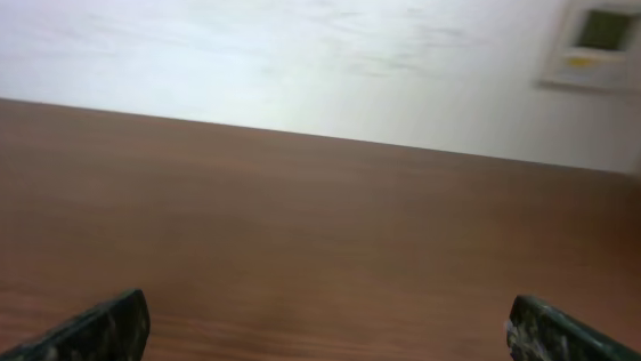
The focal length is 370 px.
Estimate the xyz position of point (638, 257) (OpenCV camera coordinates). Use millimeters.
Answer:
(379, 92, 426)

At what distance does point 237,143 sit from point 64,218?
25.2cm

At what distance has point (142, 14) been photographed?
54.4cm

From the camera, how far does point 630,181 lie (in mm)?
617

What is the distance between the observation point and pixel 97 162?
47.9 cm

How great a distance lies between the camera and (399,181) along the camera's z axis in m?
0.525

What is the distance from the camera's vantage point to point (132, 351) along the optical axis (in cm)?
8.9

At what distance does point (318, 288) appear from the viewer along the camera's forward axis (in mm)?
334

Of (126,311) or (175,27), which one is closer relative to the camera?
(126,311)

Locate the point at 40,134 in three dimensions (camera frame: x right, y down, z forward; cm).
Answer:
(-39.3, -6.5, 52.6)

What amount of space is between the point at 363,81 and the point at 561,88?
0.313 meters

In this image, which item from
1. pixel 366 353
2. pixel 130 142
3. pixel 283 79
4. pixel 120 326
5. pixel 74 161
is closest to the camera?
pixel 120 326

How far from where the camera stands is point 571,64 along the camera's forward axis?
54.4 centimetres

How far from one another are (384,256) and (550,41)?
0.419 m

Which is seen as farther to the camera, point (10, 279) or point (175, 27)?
point (175, 27)

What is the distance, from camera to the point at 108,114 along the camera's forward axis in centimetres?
61.0

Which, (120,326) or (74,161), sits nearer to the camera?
(120,326)

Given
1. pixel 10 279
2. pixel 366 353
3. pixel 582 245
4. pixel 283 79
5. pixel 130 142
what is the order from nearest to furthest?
1. pixel 366 353
2. pixel 10 279
3. pixel 582 245
4. pixel 130 142
5. pixel 283 79

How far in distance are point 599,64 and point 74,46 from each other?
2.617 ft

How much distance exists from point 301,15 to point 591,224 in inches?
19.42

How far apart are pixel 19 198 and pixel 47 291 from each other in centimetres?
15.9

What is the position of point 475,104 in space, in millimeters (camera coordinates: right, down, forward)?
(250, -122, 588)

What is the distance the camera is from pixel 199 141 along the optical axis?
0.563m
